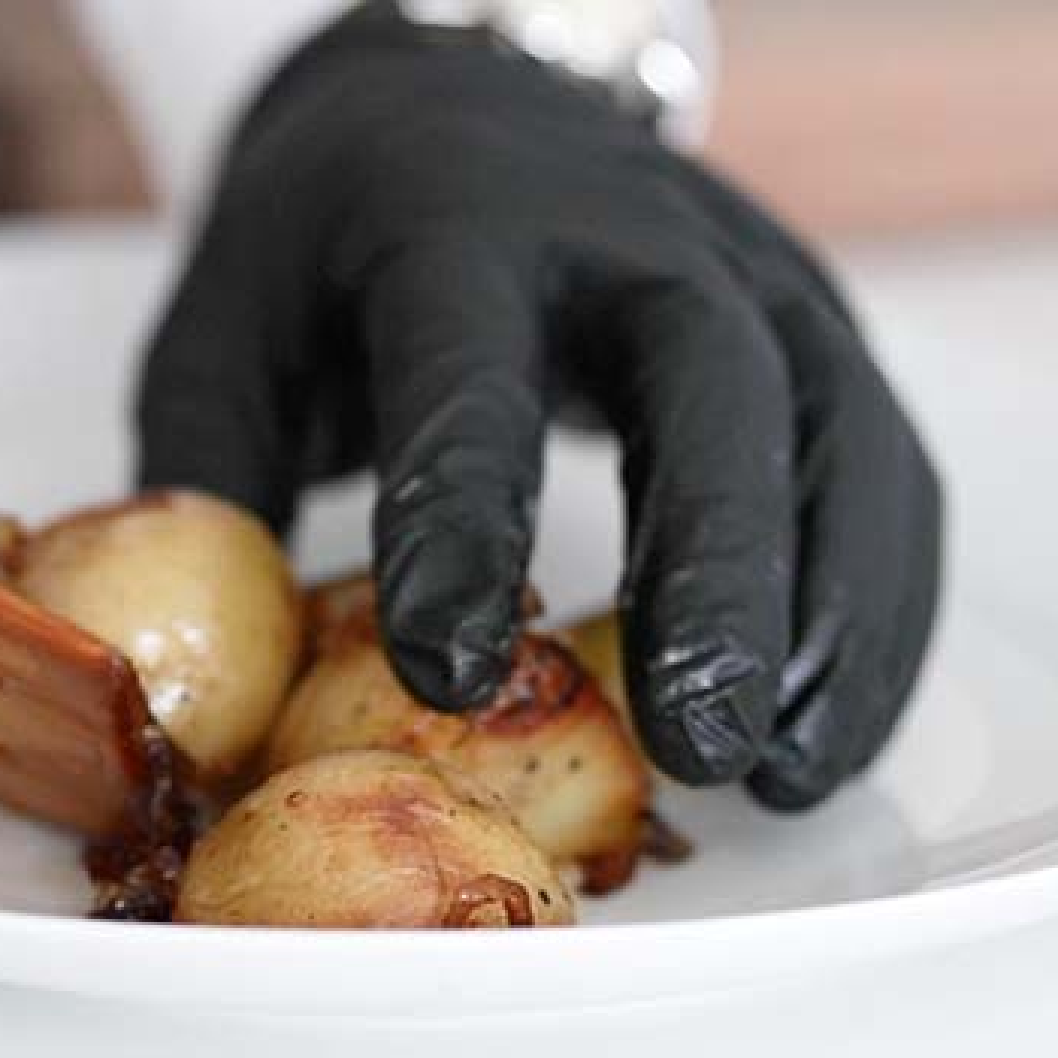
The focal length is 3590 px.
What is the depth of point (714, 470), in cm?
46.4
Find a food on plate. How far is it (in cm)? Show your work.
Pixel: (370, 853)
Edges: (194, 847), (548, 860)
Apparent size = √((548 − 194)² + (860 − 847)²) = 354 px
Real size ≈ 4.2 cm
Depth = focal length × real size ÷ apparent size = 3590 × 4.2 ÷ 354 = 42.6 cm
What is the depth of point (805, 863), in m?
0.480
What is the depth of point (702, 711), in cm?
44.3
